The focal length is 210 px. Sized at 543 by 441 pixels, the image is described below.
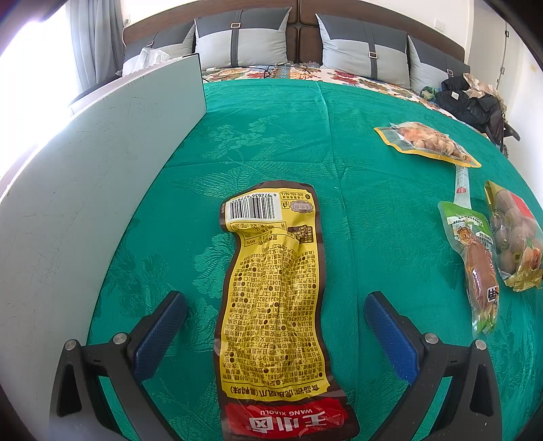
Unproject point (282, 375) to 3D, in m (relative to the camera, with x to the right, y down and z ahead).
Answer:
(0.004, 0.064, 0.079)

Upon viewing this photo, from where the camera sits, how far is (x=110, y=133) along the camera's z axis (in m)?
0.104

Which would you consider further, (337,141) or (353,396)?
(337,141)

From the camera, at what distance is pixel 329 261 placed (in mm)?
126

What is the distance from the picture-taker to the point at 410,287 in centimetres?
11.2

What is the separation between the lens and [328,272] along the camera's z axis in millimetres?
121

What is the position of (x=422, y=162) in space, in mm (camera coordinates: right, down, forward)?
(184, -87, 200)

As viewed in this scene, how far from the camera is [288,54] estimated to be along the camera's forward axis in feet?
2.952

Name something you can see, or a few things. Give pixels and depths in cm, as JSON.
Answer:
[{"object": "green bedspread", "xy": [306, 136], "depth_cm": 21.6}, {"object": "long yellow snack pack", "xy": [275, 298], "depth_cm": 9.8}]

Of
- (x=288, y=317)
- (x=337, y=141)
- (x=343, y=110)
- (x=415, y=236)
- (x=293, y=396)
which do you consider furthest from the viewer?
(x=343, y=110)

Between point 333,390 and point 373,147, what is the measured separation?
0.236 meters

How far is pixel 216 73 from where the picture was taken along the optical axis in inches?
30.75

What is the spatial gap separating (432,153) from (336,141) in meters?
0.123

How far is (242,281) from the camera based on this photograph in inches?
4.32

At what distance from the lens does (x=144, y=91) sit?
12.6cm

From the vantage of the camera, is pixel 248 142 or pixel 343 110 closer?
pixel 248 142

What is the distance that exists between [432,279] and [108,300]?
0.748 feet

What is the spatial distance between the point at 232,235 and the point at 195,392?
0.331 ft
